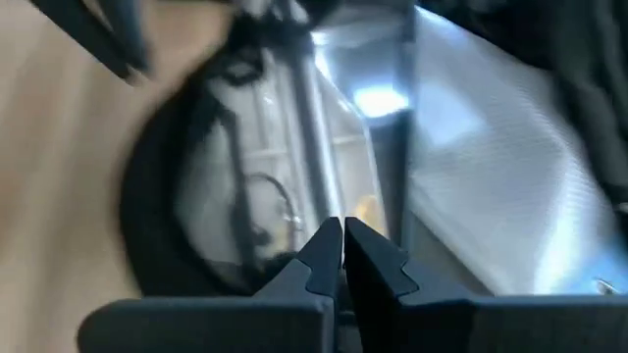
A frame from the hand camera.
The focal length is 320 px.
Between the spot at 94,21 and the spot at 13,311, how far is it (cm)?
15.4 cm.
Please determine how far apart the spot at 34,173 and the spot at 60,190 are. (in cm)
2.2 cm.
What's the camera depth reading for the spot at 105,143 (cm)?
22.2 cm.
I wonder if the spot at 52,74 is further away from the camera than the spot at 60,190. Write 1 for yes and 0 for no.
1
